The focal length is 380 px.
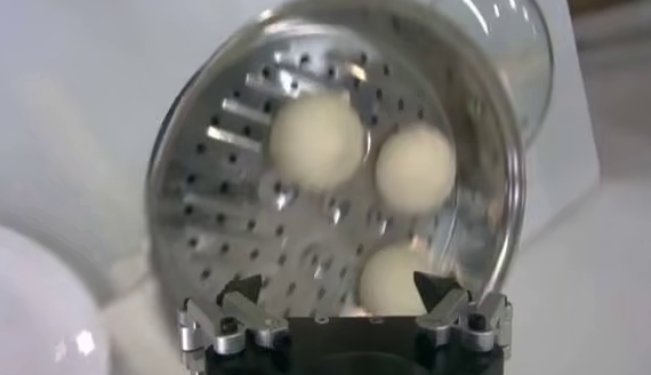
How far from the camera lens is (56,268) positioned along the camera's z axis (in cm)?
35.0

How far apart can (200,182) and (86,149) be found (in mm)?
176

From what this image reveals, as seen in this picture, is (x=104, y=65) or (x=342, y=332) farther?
(x=104, y=65)

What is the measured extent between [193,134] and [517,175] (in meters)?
0.265

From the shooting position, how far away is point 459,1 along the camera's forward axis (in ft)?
1.790

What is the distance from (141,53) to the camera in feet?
1.258

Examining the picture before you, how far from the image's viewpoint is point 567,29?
0.640m

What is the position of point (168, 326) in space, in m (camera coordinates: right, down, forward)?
(-0.098, 0.087, 0.231)

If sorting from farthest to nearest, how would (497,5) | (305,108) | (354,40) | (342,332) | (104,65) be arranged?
(497,5), (104,65), (354,40), (305,108), (342,332)

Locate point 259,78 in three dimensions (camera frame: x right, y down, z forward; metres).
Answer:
(-0.050, -0.083, 0.289)

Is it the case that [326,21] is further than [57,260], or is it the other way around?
[57,260]

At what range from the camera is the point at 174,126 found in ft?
0.853

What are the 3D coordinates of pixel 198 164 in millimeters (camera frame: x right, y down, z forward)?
(-94, -17, 278)

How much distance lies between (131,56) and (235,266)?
0.245 meters

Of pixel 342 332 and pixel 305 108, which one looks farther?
pixel 305 108

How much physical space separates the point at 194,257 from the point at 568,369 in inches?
18.06

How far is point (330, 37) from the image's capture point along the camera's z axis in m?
0.310

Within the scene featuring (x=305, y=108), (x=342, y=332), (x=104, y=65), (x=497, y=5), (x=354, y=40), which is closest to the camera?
(x=342, y=332)

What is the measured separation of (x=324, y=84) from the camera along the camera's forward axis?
1.027 ft

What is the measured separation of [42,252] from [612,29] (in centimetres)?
144.7

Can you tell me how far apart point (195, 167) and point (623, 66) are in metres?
1.366

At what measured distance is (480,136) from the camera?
1.119ft

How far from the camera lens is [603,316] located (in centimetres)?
49.3
